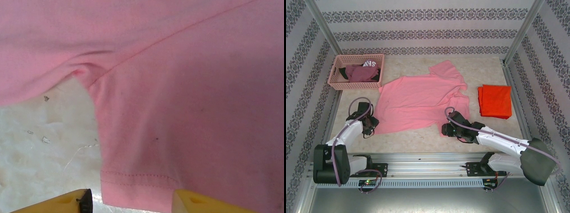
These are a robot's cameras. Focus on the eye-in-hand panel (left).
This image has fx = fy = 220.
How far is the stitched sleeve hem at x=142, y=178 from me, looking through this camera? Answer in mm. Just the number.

141

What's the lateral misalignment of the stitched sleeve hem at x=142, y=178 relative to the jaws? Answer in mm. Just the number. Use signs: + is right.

7

